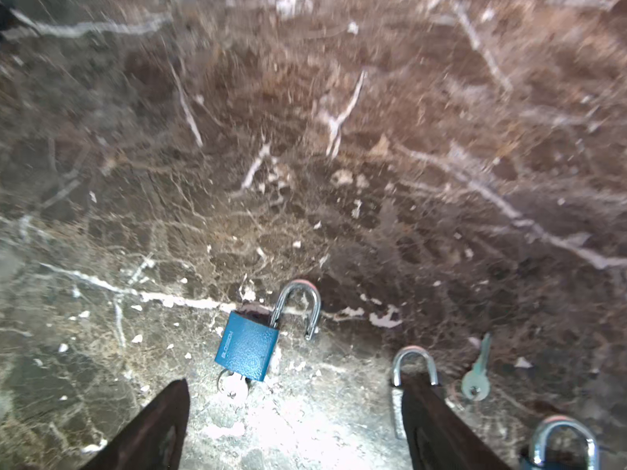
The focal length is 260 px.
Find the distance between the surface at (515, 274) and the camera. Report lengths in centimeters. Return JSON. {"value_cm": 18.4}
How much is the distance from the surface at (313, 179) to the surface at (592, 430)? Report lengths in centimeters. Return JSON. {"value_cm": 22.6}
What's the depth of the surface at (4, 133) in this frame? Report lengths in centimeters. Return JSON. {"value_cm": 24.5}
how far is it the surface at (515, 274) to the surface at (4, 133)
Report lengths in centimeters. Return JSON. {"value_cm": 46.5}
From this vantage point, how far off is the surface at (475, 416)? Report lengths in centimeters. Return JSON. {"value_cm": 17.1}
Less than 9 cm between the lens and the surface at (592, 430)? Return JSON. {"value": false}
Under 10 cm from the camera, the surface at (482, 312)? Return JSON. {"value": false}
